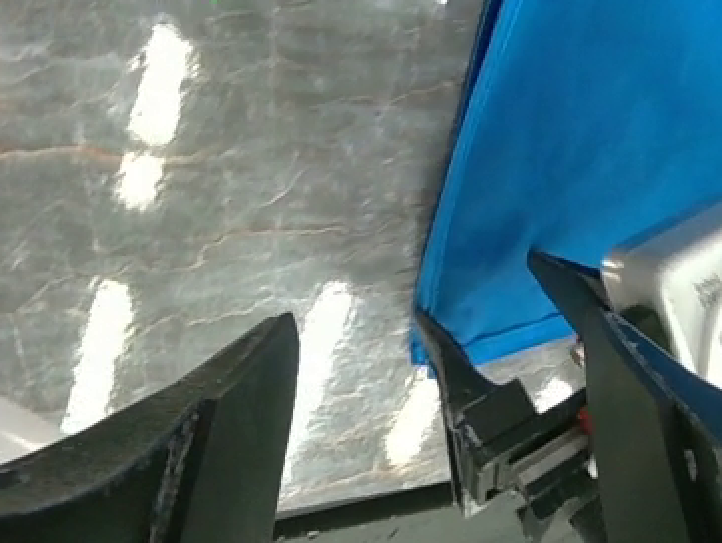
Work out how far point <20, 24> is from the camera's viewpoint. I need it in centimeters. 19.5 cm
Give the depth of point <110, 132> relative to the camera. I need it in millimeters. 222 mm
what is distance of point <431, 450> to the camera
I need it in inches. 15.8 in
